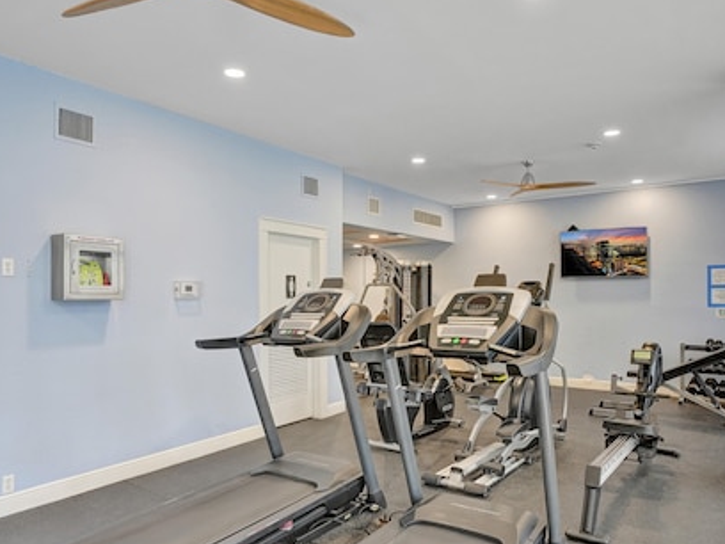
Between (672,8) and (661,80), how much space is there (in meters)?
1.09

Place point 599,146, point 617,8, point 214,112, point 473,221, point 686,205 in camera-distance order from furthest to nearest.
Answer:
point 473,221, point 686,205, point 599,146, point 214,112, point 617,8

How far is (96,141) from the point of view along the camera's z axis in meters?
4.07

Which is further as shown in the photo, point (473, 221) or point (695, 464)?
point (473, 221)

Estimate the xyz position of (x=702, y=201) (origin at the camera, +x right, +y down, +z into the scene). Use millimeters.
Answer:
(4703, -956, 7148)

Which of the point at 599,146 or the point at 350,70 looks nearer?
the point at 350,70

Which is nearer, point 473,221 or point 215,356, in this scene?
point 215,356

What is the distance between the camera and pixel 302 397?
5.93 meters

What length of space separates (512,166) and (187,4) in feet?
14.6

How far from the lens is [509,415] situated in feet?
15.1

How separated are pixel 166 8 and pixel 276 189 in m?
2.67

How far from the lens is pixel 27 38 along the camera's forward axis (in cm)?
334

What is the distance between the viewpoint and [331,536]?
3.06m

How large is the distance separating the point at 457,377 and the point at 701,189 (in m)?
4.28

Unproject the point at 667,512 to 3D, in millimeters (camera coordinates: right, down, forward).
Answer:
(2017, 1593, 3307)

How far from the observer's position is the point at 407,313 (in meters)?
7.31

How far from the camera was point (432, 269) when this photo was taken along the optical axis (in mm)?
9436

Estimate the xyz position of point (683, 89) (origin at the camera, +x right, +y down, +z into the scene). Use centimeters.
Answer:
(246, -139, 403)

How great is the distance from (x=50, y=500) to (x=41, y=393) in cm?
74

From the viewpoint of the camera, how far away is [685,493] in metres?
3.62

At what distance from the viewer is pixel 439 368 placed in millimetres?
4908

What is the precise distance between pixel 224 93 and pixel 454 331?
8.88ft

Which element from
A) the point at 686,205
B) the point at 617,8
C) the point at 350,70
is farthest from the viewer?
the point at 686,205
